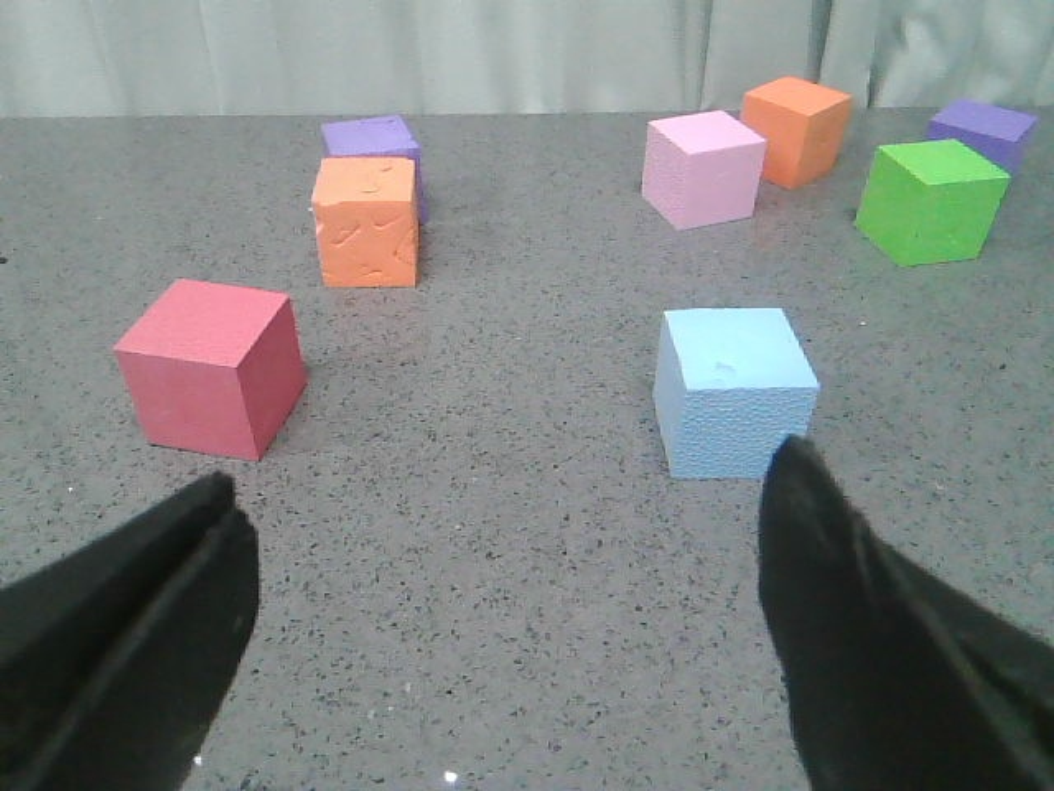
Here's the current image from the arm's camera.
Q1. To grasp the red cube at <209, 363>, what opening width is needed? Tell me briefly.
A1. Probably around 3.7 inches.

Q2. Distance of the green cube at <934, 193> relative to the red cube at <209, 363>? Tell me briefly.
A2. About 17.4 inches.

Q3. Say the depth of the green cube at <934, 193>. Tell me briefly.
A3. 20.3 inches.

